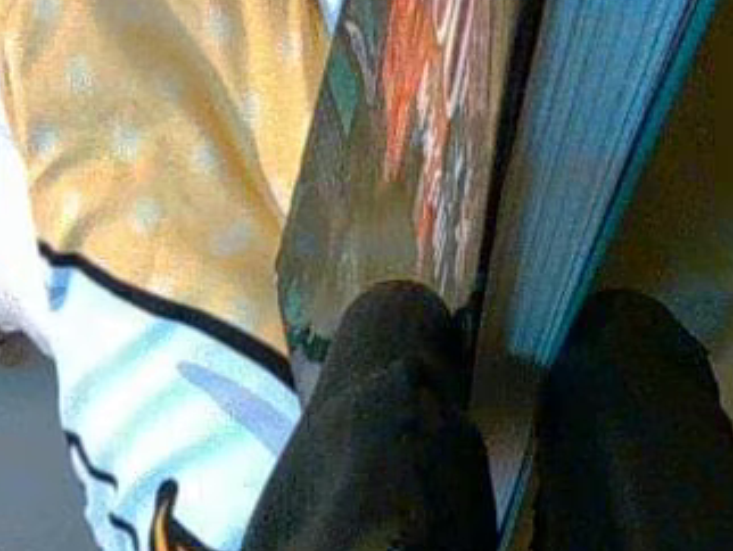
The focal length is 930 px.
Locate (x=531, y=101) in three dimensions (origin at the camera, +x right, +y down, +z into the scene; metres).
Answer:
(0.012, -0.013, 0.067)

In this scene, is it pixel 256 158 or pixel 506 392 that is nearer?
pixel 506 392

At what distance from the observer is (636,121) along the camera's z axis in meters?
0.07

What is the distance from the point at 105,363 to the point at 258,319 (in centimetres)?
5.5

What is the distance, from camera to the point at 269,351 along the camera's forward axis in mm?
253

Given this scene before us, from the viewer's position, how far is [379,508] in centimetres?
6.5

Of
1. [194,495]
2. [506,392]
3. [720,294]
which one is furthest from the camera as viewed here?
[194,495]

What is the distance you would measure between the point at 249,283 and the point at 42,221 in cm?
7.9

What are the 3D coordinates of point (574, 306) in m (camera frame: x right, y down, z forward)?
(0.018, 0.003, 0.079)

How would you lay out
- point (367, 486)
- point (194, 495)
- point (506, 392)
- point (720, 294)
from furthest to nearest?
point (194, 495) → point (720, 294) → point (506, 392) → point (367, 486)

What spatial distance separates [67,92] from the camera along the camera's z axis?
0.937 ft

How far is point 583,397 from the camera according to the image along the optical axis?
0.07m

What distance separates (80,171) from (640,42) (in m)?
0.24

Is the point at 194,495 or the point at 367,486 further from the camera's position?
the point at 194,495

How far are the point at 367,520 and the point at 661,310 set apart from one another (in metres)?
0.03

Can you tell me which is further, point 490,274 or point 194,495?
point 194,495

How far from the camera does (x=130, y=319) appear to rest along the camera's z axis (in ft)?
0.90

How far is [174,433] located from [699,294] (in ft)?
0.61

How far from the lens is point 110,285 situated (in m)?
0.28

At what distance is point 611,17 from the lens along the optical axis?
0.06 m

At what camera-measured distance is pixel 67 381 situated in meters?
0.29

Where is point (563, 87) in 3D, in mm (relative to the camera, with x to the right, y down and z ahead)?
(14, -14, 66)
